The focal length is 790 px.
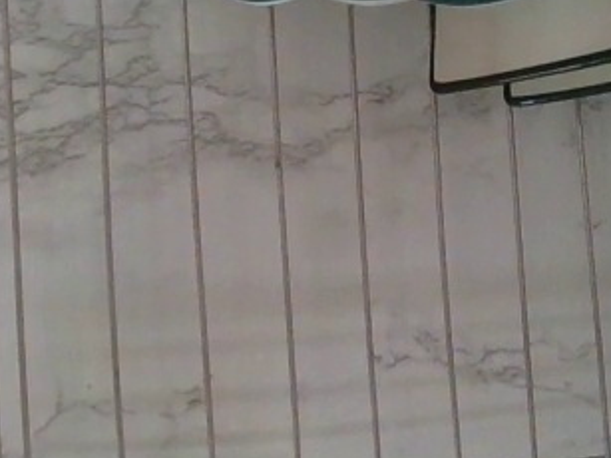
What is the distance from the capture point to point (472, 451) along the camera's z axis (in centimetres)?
31.4

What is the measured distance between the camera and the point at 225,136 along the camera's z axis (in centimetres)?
30.0

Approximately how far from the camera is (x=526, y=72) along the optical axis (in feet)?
0.84

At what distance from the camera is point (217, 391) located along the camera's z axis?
295 millimetres

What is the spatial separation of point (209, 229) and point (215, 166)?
24mm

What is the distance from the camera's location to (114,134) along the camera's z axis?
293mm

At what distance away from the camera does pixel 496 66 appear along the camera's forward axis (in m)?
0.27

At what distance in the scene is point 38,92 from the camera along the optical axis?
288 millimetres

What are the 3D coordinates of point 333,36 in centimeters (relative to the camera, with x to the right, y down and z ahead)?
(1.1, -7.6, 31.0)

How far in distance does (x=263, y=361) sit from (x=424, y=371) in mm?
65

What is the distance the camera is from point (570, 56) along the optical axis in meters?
0.24

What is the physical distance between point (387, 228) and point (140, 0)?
0.424 ft

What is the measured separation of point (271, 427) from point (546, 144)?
0.525 ft

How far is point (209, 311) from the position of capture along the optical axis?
296mm

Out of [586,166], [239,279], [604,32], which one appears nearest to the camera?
[604,32]

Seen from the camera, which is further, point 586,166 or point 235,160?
point 586,166

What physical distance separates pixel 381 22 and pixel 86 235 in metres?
0.14

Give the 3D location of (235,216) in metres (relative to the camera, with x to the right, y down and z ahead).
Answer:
(-0.027, -0.005, 0.300)

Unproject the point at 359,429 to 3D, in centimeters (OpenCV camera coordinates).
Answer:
(2.1, 7.8, 30.5)

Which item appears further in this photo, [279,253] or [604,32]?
[279,253]

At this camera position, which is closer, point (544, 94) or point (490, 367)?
point (544, 94)

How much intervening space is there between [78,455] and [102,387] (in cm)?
2.6

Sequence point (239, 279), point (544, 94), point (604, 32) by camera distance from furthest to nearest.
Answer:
point (239, 279), point (544, 94), point (604, 32)
